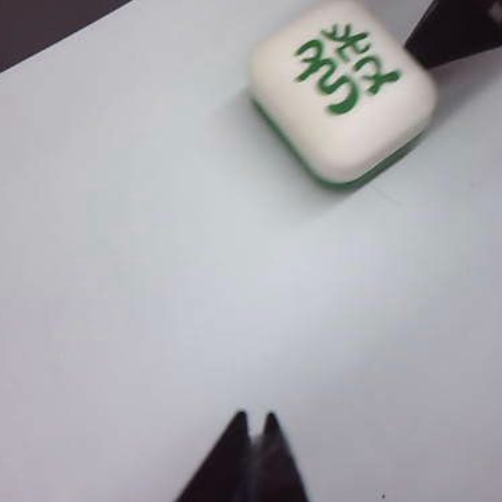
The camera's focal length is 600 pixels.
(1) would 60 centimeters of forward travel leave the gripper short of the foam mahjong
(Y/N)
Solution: N
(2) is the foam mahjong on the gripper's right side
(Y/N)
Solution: Y
